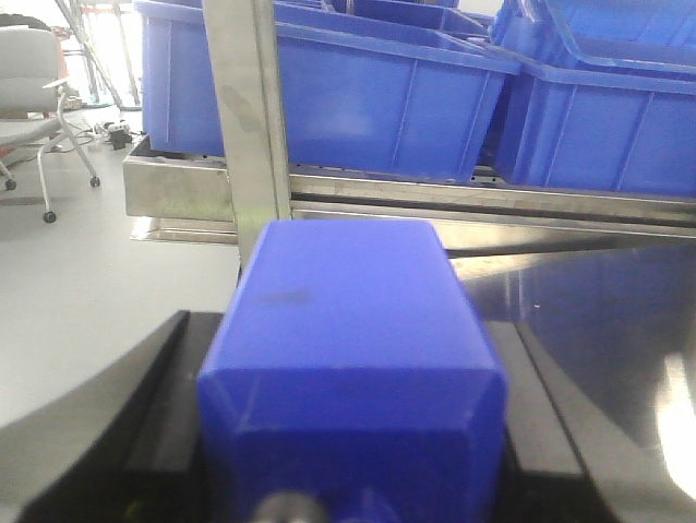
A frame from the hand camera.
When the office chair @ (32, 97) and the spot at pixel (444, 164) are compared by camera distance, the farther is the office chair @ (32, 97).
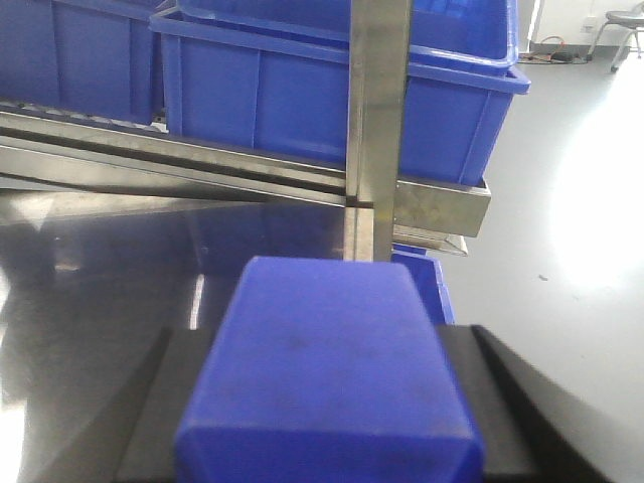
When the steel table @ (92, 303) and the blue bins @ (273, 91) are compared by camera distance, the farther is the blue bins.
